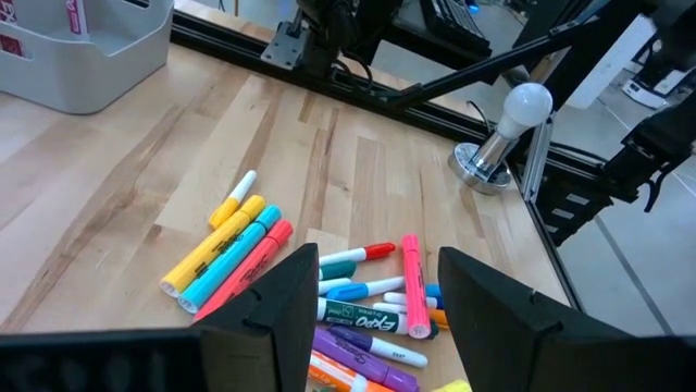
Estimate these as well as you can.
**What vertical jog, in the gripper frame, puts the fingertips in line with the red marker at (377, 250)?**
In the end effector's frame, the vertical correction needed to align with the red marker at (377, 250) is 113 mm down.

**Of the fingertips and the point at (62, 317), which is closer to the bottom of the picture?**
The point at (62, 317) is closer to the bottom edge than the fingertips.

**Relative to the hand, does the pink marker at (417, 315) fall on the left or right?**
That's right.

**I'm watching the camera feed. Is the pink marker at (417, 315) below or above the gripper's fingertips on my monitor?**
In the picture, the pink marker at (417, 315) is below the gripper's fingertips.

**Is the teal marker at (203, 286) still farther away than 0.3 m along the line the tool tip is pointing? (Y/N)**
N

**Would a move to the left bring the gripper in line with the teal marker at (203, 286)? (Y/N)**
Y

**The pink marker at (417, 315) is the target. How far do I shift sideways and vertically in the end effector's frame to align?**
The sideways and vertical offset from the gripper's axis to the pink marker at (417, 315) is 43 mm to the right and 132 mm down.

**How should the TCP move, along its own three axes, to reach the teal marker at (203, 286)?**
It's 119 mm to the left, 93 mm down and 123 mm forward in the gripper's frame.

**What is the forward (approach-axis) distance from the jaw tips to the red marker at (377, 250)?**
Around 216 mm to go.

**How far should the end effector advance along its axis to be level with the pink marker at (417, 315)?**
142 mm along the approach axis.

